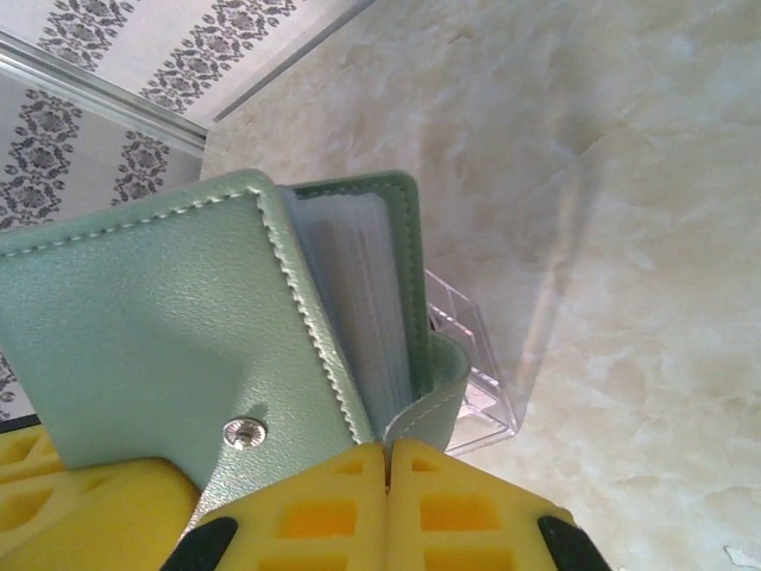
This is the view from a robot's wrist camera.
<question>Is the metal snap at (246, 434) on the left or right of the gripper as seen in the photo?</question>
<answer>Left.</answer>
